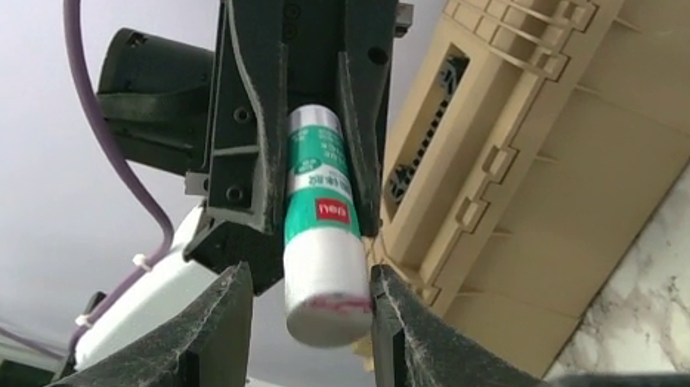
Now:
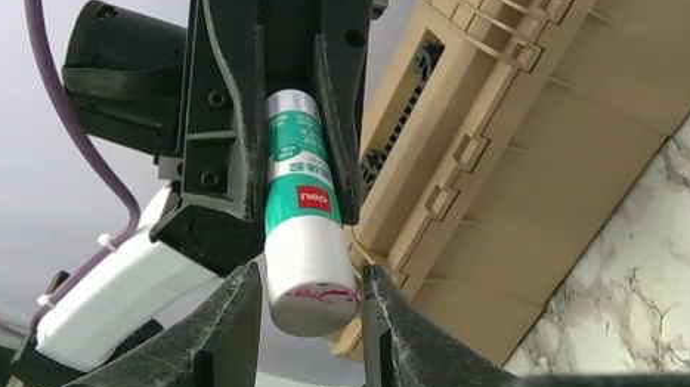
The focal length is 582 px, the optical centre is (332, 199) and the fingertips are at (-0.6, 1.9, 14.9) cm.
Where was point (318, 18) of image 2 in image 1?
[341, 36]
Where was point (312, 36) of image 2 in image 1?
[336, 53]
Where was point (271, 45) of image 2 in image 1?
[295, 62]
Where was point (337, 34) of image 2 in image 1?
[360, 51]
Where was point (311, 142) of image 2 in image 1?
[331, 156]
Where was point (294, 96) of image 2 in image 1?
[316, 111]
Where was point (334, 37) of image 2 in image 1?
[357, 54]
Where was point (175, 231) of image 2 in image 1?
[207, 250]
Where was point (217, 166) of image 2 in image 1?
[242, 181]
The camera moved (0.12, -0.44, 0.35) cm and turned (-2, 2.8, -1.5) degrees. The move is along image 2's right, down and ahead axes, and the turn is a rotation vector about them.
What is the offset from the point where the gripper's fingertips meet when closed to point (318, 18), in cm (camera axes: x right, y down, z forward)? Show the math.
Match in image 1: (341, 36)
Lens distortion: small
Without the rotation = (341, 36) rotated by (2, -2.8, 1.5) degrees = (317, 14)
Parallax in y = 14 - 18 = -4 px, too small to triangulate
Depth ≈ 21.7 cm
Right of the camera = (x - centre x) · depth / focal length = (318 - 332) · 21.7 / 582 = -0.5 cm
Down from the camera = (y - centre y) · depth / focal length = (18 - 199) · 21.7 / 582 = -6.7 cm
Offset = (right, down, depth) - fingertips = (-0.5, -6.7, 21.7) - (-0.6, 1.9, 14.9) = (0.1, -8.6, 6.8) cm
If I closed now, would that point be between the fingertips? no
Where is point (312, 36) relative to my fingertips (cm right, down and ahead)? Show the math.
Match in image 1: (336, 53)
Lens distortion: small
Without the rotation = (336, 53) rotated by (2, -2.8, 1.5) degrees = (312, 31)
Parallax in y = 31 - 36 = -5 px, too small to triangulate
Depth ≈ 22.4 cm
Right of the camera = (x - centre x) · depth / focal length = (312 - 332) · 22.4 / 582 = -0.8 cm
Down from the camera = (y - centre y) · depth / focal length = (36 - 199) · 22.4 / 582 = -6.3 cm
Offset = (right, down, depth) - fingertips = (-0.8, -6.3, 22.4) - (-0.6, 1.9, 14.9) = (-0.2, -8.2, 7.5) cm
If I closed now, would that point be between the fingertips? no
